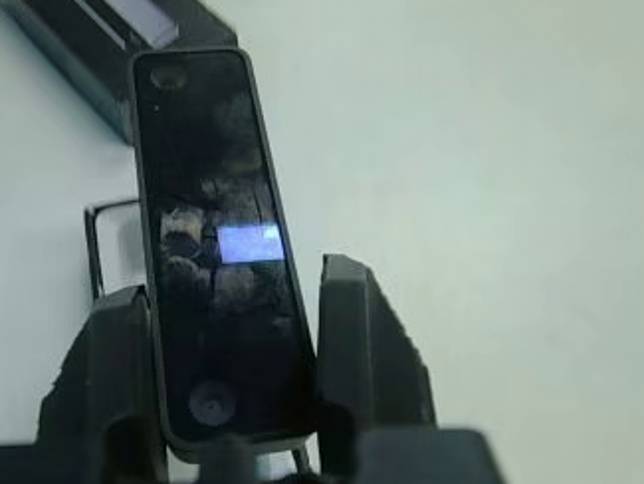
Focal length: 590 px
Estimate the camera's range to the spot at column 163, row 171. Measure in centimetres.

12.0

What's the camera depth reading for the spot at column 539, row 328 (centimetres)?

20.1

How far away does the spot at column 571, row 18 sit from the point where this was shot (centimetres)?

28.7

What's the distance to the spot at column 26, row 30 from the camera position (centimetres)?

24.6

How far is the spot at column 268, row 56 beyond the spot at column 254, row 387 as seen from the camera (centimetres)?

15.6

